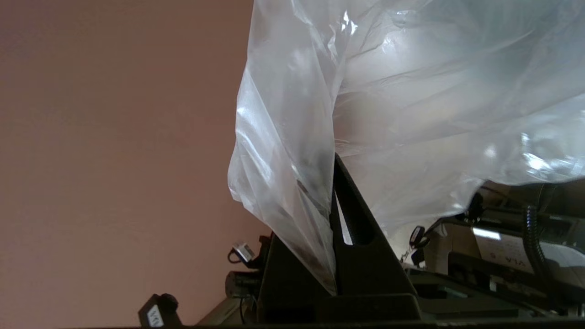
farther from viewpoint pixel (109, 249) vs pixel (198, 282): Pixel (198, 282)
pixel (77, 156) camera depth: 67.2 cm
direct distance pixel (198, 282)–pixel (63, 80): 59.7 cm
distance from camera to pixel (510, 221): 58.5 cm
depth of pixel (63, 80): 65.6 cm
